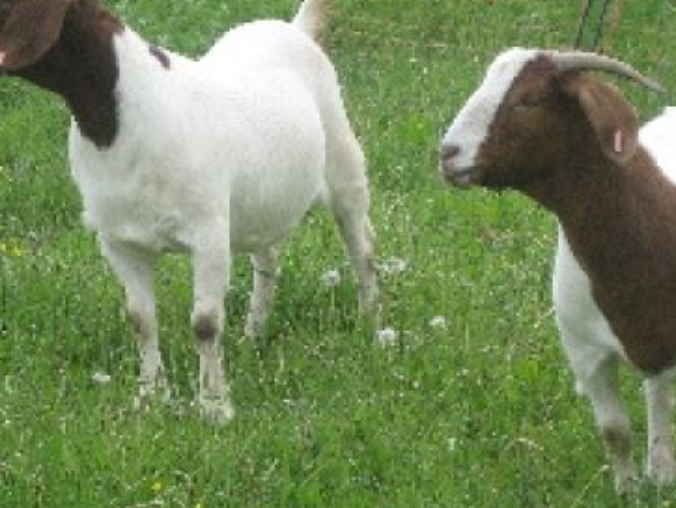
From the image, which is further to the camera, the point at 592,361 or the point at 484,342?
the point at 484,342

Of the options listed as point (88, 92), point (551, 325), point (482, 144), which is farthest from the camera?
point (551, 325)

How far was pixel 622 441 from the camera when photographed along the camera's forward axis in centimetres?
581

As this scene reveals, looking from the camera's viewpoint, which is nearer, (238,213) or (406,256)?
(238,213)

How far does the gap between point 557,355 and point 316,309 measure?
1066 mm

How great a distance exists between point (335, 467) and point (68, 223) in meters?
2.92

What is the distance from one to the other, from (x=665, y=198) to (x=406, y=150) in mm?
4105

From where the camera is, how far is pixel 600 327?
5.48 metres

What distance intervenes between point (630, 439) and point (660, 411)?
5.0 inches

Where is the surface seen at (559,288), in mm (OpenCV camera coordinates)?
(654, 102, 5563)

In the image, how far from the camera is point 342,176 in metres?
7.53

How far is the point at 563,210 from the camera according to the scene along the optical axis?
5364mm

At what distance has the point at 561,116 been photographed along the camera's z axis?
17.1 ft

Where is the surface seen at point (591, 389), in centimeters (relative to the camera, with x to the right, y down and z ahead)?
(77, 41, 571)

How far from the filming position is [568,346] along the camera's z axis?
5.65m

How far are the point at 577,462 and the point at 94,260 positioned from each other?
97.4 inches

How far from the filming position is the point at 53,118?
31.8ft

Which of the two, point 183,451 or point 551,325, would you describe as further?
point 551,325

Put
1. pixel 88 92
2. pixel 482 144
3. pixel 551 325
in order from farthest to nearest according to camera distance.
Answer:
pixel 551 325 > pixel 88 92 > pixel 482 144

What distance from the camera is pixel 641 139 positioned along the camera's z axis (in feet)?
19.8

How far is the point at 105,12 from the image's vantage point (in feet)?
20.1

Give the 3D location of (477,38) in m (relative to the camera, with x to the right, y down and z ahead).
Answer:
(0.87, -1.35, 11.89)

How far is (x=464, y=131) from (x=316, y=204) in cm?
264
